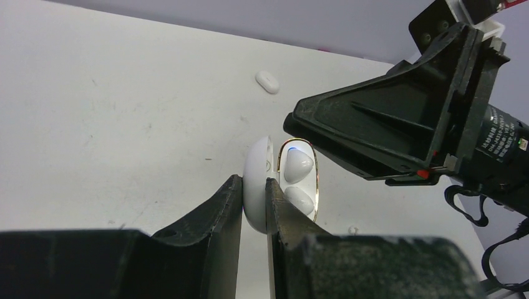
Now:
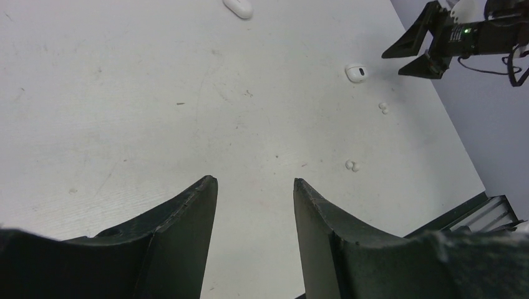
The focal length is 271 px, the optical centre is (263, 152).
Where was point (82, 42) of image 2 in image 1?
[141, 104]
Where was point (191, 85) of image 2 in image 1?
[219, 144]
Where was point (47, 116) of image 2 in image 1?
[104, 159]
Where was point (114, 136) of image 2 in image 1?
[151, 180]
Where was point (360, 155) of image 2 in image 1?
[364, 222]
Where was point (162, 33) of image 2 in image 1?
[203, 100]
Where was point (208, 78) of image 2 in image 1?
[234, 140]
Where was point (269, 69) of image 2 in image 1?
[287, 137]
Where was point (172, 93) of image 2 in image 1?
[203, 150]
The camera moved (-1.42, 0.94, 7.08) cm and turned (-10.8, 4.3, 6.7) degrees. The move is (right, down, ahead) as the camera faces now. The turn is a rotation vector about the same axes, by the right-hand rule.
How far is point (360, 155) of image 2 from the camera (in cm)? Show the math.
Match in image 1: (364, 222)
Lens distortion: small
With the camera's turn undone = (364, 222) rotated by (10.8, -4.3, -6.7) degrees = (343, 158)
Shift in x = 343 - 360 = -17 px
Pixels from centre = 343 - 263 = 80 px
Depth = (focal length * move right - pixels from centre * move ahead) / shift = (271 * (-1.42) - 80 * 7.08) / (-17) = (-384.82 - 566.4) / (-17) = -951.22 / (-17) = 56.0 cm
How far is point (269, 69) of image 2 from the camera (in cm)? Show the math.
Match in image 1: (287, 137)
Lens distortion: small
With the camera's turn undone = (287, 137) rotated by (10.8, -4.3, -6.7) degrees = (262, 83)
Shift in y = 83 - 69 = 14 px
Pixels from centre = 83 - 152 = -69 px
Depth = (focal length * move down - pixels from centre * move ahead) / shift = (271 * 0.94 - (-69) * 7.08) / 14 = (254.74 - (-488.52)) / 14 = 743.26 / 14 = 53.1 cm
